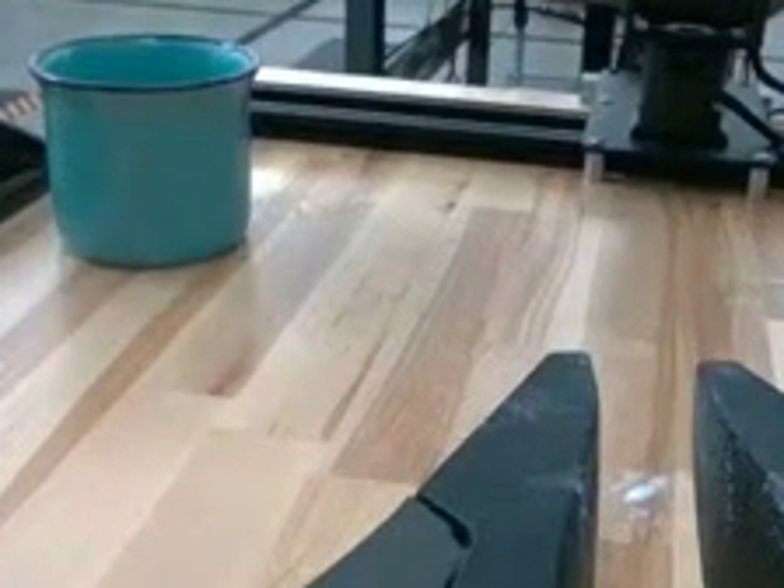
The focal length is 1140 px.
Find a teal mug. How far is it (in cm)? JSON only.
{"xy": [145, 92], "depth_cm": 53.4}
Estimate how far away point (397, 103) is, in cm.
81.9
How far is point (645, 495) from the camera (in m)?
0.42
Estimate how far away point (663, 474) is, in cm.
43.0
